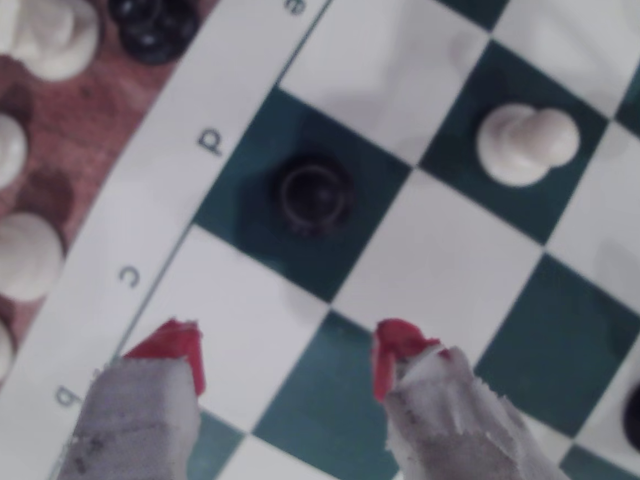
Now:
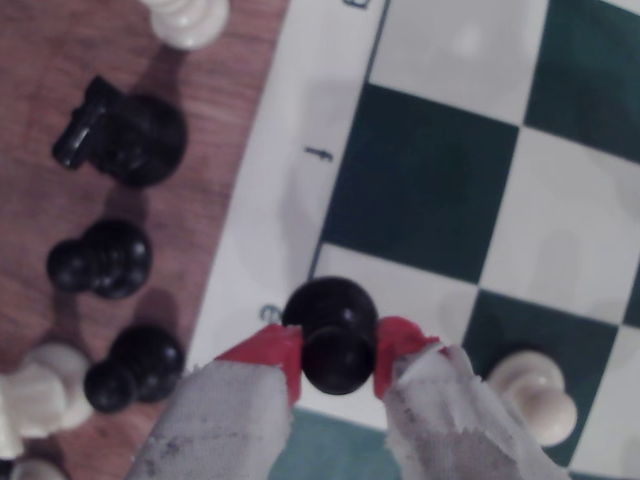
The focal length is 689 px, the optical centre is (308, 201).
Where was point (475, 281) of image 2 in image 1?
[488, 34]
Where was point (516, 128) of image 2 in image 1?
out of view
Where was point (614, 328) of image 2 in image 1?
[605, 124]
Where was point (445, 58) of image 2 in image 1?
out of view
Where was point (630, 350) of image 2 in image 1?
[617, 151]
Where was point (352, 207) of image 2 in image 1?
out of view
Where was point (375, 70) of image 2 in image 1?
out of view
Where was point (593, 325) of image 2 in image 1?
[586, 113]
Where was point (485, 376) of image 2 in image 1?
[481, 125]
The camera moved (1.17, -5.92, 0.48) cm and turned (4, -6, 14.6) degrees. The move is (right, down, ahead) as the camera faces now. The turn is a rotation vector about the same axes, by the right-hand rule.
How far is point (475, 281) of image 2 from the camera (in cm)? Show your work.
Match in image 1: (488, 34)
Lens distortion: too large to triangulate
Depth by eye ≈ 15.0 cm
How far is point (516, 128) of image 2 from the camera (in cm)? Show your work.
Match in image 1: out of view, so can't triangulate
Depth by eye ≈ 15.0 cm
